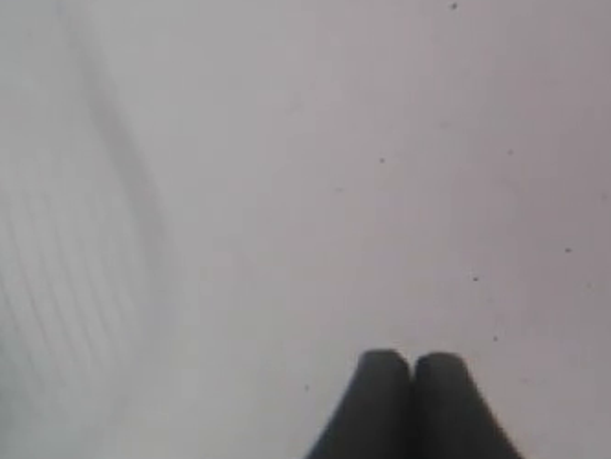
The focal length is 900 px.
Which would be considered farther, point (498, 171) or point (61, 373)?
point (61, 373)

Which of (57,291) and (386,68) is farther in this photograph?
(57,291)

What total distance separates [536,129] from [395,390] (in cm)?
16.2

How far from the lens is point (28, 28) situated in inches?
11.27

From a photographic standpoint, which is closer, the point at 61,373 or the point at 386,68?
the point at 386,68

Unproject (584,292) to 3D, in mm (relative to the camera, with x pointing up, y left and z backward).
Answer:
(-18, -79, -250)

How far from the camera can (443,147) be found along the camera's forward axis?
0.26 meters

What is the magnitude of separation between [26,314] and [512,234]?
154mm

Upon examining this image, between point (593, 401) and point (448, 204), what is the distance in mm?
69

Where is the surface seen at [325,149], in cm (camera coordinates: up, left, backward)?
(2.4, -0.6, -26.6)

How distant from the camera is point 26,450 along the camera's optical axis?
30.1 centimetres

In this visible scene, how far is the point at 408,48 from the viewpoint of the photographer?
0.843ft

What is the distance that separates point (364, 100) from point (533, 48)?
0.05 meters

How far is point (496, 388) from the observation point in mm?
259

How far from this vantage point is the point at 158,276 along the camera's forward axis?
28.4cm

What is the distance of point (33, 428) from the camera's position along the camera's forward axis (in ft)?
0.98

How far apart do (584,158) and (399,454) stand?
17.4 cm

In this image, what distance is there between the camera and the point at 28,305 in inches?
11.65

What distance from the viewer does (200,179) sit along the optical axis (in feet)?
0.91

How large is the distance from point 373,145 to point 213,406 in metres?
0.09

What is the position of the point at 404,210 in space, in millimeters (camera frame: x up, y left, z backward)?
(6, -29, -262)
